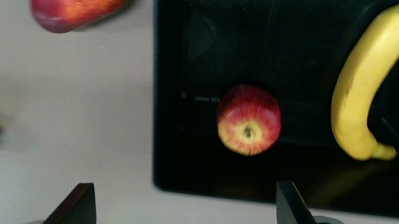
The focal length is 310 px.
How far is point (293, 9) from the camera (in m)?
0.325
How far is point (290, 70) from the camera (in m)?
0.352
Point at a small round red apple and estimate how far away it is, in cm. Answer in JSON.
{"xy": [249, 119], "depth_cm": 31.3}
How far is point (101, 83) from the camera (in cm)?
38.1
